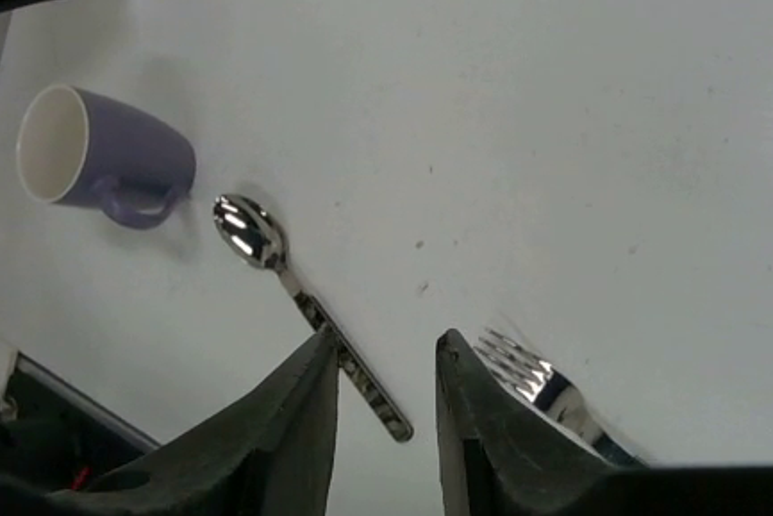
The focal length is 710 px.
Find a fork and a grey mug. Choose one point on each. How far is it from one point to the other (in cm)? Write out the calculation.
Fork: pixel (511, 363), depth ≈ 39.8 cm
Grey mug: pixel (91, 152), depth ≈ 45.3 cm
Offset in the image plane ≈ 29.1 cm
Depth offset = 45.3 - 39.8 = 5.5 cm
Distance = √(offset in the image plane² + depth offset²) = √(29.1² + 5.5²) = 29.6 cm
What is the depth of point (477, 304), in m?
0.41
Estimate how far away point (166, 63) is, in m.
0.57
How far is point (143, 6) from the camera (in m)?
0.59
